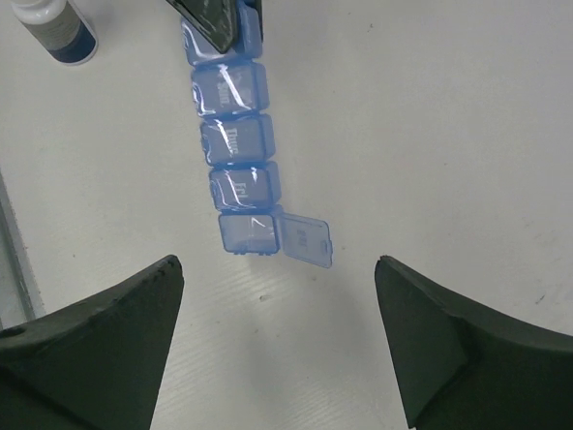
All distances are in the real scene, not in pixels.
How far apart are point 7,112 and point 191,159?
0.199m

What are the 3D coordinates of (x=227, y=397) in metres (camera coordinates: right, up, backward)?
(-0.050, -0.156, -0.319)

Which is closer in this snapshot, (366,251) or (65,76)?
(366,251)

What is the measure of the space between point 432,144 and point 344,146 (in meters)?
0.088

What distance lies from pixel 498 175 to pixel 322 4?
259 millimetres

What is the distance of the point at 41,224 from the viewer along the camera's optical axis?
0.353 metres

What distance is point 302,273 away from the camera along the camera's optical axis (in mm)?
344

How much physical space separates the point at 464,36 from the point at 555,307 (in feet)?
0.942

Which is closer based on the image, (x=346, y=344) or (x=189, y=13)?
(x=189, y=13)

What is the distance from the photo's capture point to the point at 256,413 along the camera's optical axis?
0.316m

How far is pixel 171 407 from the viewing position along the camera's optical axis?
0.317m

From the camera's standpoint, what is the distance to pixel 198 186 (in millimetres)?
363

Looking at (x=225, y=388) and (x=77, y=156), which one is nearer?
(x=225, y=388)

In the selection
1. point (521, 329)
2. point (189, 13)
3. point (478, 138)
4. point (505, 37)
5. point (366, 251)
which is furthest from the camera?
point (505, 37)

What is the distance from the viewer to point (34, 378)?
2.36 inches

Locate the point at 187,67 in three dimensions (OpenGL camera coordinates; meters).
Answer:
(-0.104, 0.154, -0.393)

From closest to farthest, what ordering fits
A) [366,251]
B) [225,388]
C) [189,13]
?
1. [189,13]
2. [225,388]
3. [366,251]

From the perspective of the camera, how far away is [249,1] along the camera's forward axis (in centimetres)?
19.7

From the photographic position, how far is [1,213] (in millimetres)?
359

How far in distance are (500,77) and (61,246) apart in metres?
0.469

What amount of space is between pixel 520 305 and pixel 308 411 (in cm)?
21.1

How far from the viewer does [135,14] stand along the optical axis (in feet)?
1.342

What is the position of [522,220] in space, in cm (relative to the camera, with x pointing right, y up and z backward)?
(22.3, -0.5, -35.6)
